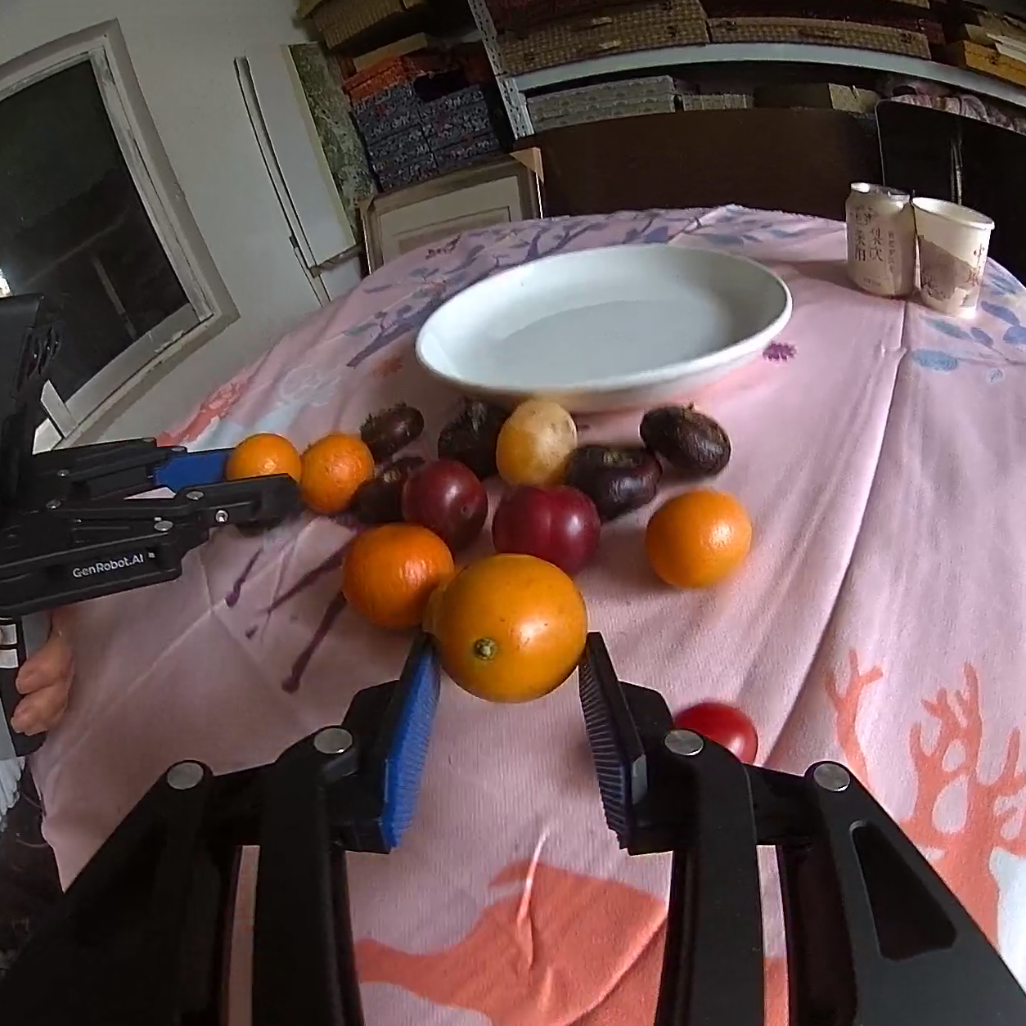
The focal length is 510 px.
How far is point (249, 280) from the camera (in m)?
1.222
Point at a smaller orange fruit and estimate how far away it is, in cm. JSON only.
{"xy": [512, 630], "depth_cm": 10.1}
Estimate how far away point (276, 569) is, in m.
0.254
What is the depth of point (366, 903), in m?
0.118
